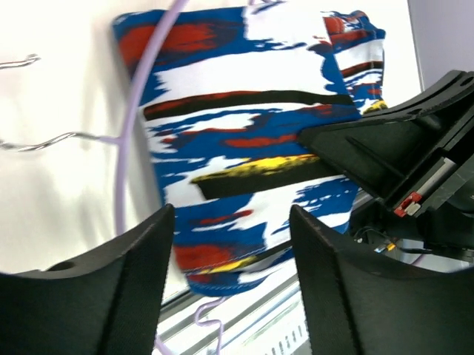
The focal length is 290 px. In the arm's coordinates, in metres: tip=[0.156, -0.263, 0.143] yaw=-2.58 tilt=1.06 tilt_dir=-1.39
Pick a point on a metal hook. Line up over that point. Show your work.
Metal hook: pixel (32, 58)
Where the gripper would land: (153, 207)
Offset right in the picture ≈ -0.092 m
Offset up in the picture ≈ 0.110 m
Picture right, in the arm's axes = (cos(yaw), sin(yaw)) = (cos(-2.58), sin(-2.58)) = (-0.846, -0.533)
Picture up, in the arm's axes = (-sin(yaw), cos(yaw)) = (0.533, -0.846)
Move = offset right * picture right + offset up * picture up = -0.092 * (-0.846, -0.533) + 0.110 * (0.533, -0.846) = (0.136, -0.044) m
Goal = tip + move = (0.156, -0.263) + (0.136, -0.044) = (0.292, -0.307) m
Distance to move = sqrt(0.136^2 + (-0.044)^2) = 0.143 m
Lined up to begin with (within 0.02 m)? 0.143 >= 0.02, so no
